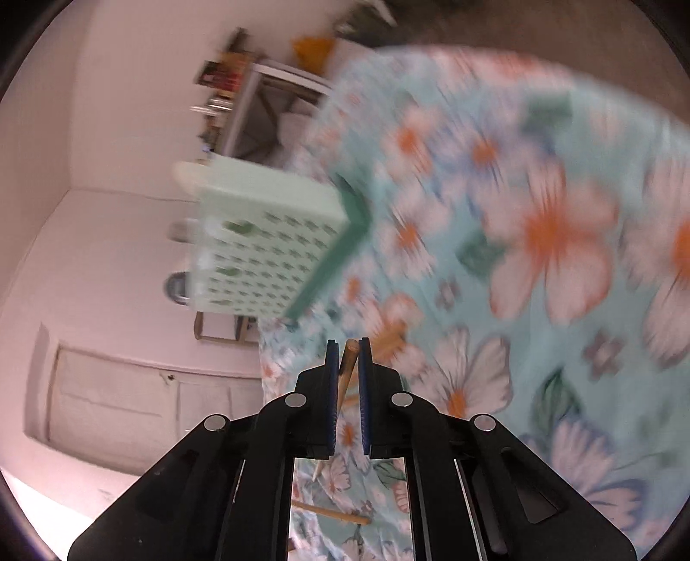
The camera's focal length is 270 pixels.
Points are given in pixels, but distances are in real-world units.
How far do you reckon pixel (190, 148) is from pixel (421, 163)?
2475 mm
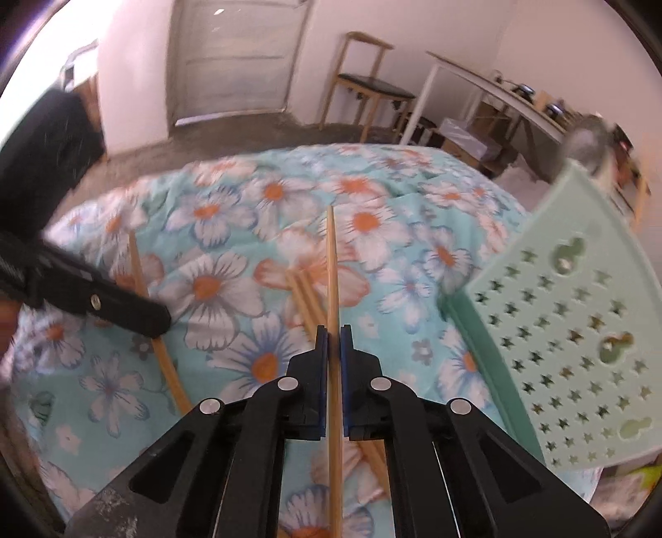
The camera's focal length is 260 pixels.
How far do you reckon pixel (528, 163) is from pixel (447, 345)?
1919 mm
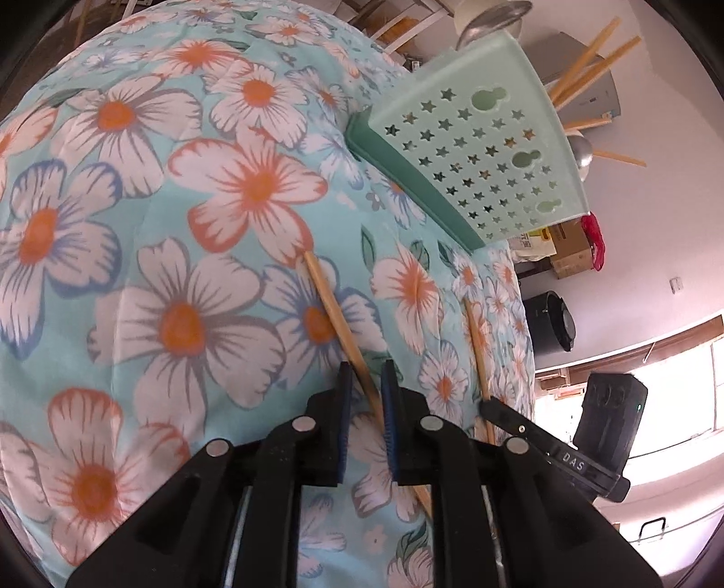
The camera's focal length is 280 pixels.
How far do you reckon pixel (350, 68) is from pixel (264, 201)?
198 mm
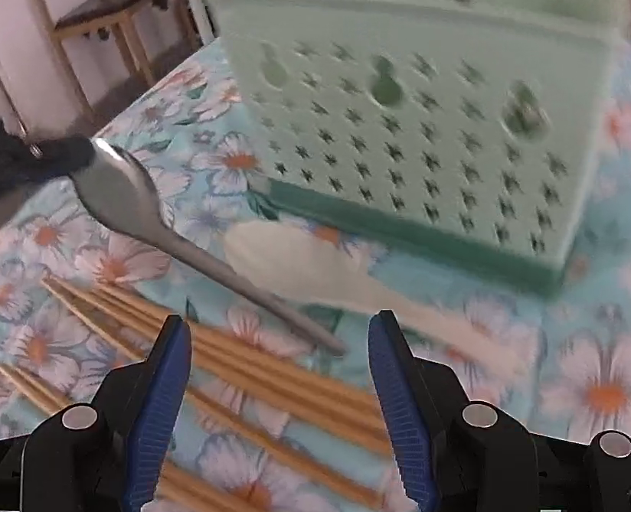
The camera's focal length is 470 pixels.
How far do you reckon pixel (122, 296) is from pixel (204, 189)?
86 mm
